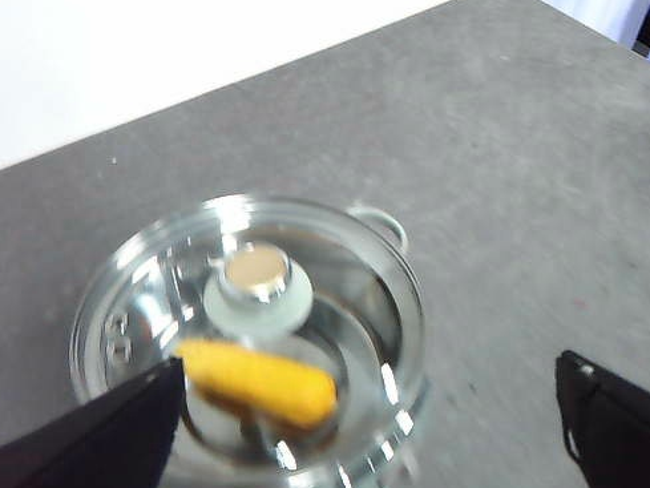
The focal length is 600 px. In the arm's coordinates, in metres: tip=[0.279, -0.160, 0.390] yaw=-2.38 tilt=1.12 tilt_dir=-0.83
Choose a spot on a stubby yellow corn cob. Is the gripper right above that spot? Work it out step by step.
Stubby yellow corn cob: at (295, 391)
Spot straight below the gripper: below the image
Offset right in the image: about -0.041 m
Offset up in the image: about 0.160 m
Image right, in the arm's axes = (cos(yaw), sin(yaw)) = (cos(-2.38), sin(-2.38)) = (-0.724, -0.690)
Image up, in the arm's axes = (-sin(yaw), cos(yaw)) = (0.690, -0.724)
Move = offset right * image right + offset up * image up = -0.041 * (-0.724, -0.690) + 0.160 * (0.690, -0.724) = (0.140, -0.088) m
New position = tip + move = (0.279, -0.160) + (0.140, -0.088) = (0.419, -0.248) m
Distance to move = sqrt(0.140^2 + (-0.088)^2) = 0.165 m
Lined up (within 0.02 m)? 0.165 >= 0.02, so no
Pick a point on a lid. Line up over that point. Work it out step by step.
Lid: at (283, 277)
Spot straight below the gripper: below the image
Offset right in the image: about -0.046 m
Offset up in the image: about 0.178 m
Image right, in the arm's axes = (cos(yaw), sin(yaw)) = (cos(-2.38), sin(-2.38)) = (-0.724, -0.690)
Image up, in the arm's axes = (-sin(yaw), cos(yaw)) = (0.690, -0.724)
Move = offset right * image right + offset up * image up = -0.046 * (-0.724, -0.690) + 0.178 * (0.690, -0.724) = (0.156, -0.097) m
New position = tip + move = (0.279, -0.160) + (0.156, -0.097) = (0.435, -0.257) m
Distance to move = sqrt(0.156^2 + (-0.097)^2) = 0.184 m
Already lined up (within 0.02 m)? 0.184 >= 0.02, so no
